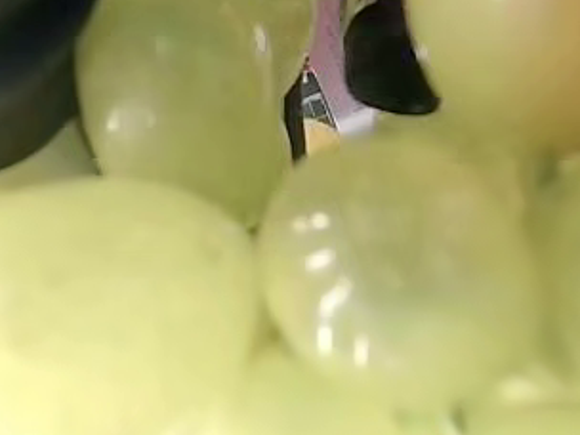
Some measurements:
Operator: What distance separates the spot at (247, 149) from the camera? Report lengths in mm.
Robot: About 71 millimeters from the camera.
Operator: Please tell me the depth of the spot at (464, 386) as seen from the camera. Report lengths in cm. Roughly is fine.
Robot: Looks like 6 centimeters.
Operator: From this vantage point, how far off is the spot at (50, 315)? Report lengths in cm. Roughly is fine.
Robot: About 6 centimeters from the camera.
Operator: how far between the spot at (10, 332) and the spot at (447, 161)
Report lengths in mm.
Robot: Roughly 49 millimeters.
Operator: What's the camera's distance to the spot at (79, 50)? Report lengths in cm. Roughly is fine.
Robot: It's 6 centimeters away.
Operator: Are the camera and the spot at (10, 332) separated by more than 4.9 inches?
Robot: No.
